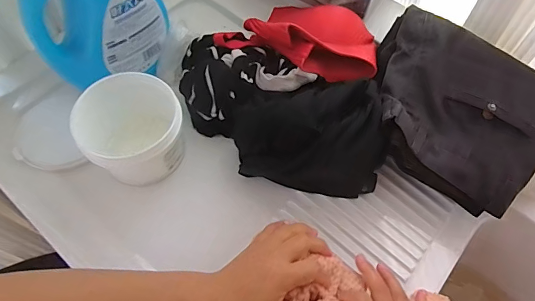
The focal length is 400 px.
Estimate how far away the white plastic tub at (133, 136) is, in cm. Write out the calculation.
Edges: (69, 125), (182, 125)
Actual size ~ 15.1 cm
Apparent size = 182 - 69 = 113 px
Distance = focal length * actual size / apparent size = 400 * 15.1 / 113 = 53.5 cm
